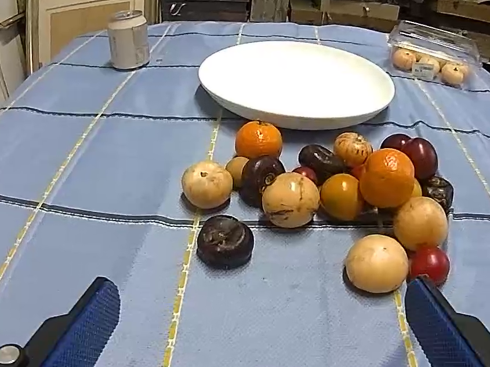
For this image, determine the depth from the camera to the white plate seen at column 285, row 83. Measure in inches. About 19.4 inches.
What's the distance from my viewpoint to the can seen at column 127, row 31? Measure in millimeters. About 493 millimeters.
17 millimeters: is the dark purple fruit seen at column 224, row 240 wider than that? Yes.
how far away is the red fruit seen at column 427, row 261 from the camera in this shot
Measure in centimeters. About 24.1 centimeters.
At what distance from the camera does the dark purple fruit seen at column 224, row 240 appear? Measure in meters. About 0.254 meters.
